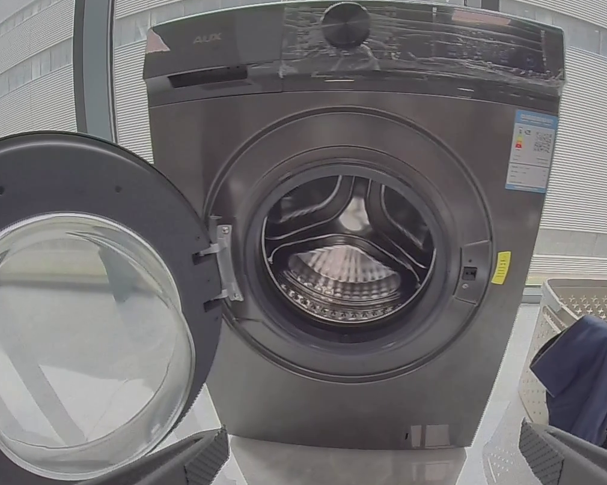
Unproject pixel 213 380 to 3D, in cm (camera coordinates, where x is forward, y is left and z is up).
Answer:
(60.4, 19.1, -27.6)

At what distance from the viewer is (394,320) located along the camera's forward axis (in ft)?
1.636

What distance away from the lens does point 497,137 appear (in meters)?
0.348

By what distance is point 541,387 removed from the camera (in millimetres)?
556

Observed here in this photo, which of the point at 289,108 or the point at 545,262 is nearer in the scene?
the point at 289,108

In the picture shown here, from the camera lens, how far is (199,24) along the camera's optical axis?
0.380 m

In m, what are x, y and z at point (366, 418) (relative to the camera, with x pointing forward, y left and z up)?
(0.561, -0.116, -0.354)

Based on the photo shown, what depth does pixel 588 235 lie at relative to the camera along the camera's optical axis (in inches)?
41.23

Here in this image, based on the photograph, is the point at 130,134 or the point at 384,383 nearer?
the point at 384,383

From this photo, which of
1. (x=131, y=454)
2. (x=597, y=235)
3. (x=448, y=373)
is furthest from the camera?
(x=597, y=235)

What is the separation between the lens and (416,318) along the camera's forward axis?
18.38 inches

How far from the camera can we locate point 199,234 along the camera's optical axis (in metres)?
0.435

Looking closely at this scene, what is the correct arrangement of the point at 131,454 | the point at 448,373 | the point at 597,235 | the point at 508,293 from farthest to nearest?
the point at 597,235 > the point at 448,373 > the point at 508,293 > the point at 131,454

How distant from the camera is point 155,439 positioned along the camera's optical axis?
334 millimetres

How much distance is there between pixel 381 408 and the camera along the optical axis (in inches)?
21.38

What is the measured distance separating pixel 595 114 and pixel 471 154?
115.5 centimetres

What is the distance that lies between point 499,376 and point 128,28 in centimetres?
188.8

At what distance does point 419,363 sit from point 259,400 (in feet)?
1.088

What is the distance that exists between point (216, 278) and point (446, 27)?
0.460m

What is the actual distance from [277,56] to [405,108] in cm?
17.2

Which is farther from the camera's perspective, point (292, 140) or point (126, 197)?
point (292, 140)

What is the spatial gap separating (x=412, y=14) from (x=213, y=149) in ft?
1.029

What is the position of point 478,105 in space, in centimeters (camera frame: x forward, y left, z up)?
(34.0, -21.2, 17.9)
